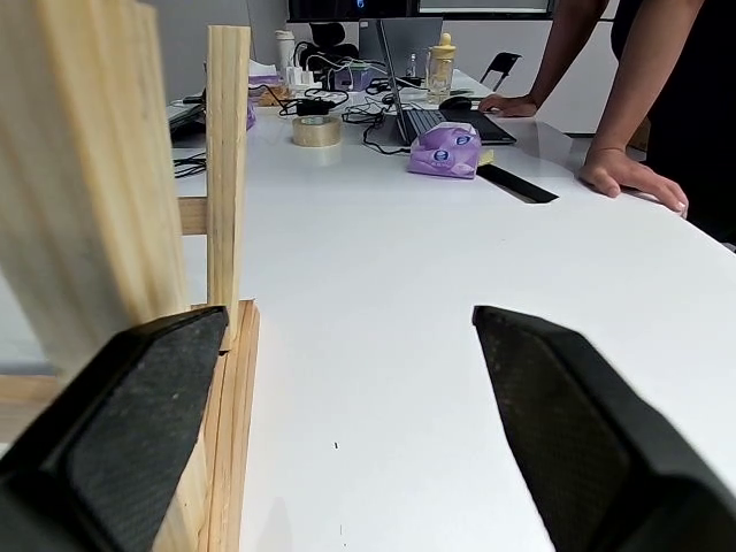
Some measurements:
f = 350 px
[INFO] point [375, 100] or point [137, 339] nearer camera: point [137, 339]
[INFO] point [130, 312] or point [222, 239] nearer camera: point [130, 312]
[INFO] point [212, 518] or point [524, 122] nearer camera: point [212, 518]
